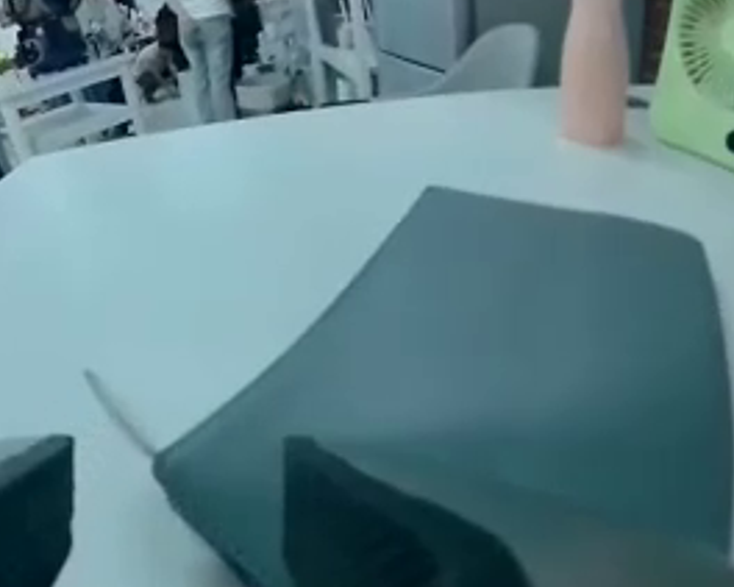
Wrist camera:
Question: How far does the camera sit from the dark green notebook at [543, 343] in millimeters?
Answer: It's roughly 185 millimeters from the lens.

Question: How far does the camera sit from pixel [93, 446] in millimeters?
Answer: It's 136 millimeters away.

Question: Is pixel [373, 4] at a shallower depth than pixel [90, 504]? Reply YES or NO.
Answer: NO

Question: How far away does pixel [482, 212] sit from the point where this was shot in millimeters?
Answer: It's 272 millimeters away.

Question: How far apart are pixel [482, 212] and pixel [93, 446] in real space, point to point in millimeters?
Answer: approx 245 millimeters

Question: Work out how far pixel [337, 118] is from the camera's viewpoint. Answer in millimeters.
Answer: Maybe 448 millimeters.

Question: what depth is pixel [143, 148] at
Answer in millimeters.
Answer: I'd say 408 millimeters.

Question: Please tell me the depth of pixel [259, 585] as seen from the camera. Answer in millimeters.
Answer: Around 108 millimeters.

